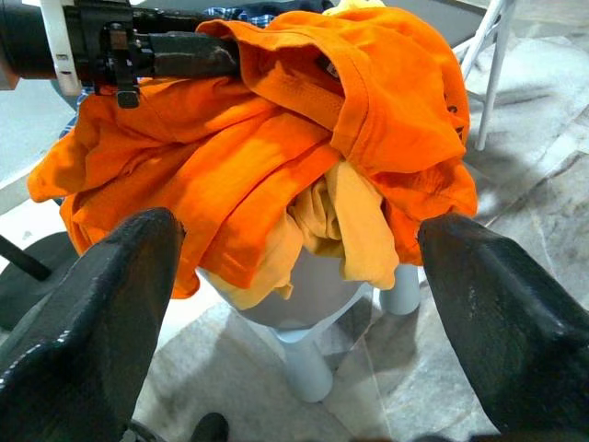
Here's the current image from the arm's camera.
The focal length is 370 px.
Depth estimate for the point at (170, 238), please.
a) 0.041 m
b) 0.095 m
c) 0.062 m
b
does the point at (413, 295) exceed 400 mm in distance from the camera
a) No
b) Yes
b
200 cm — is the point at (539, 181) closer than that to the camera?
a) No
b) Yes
b
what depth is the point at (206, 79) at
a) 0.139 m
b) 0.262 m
b
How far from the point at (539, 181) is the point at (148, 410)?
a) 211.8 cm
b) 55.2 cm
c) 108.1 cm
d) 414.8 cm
c
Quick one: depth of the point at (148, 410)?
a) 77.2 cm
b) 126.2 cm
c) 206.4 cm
a
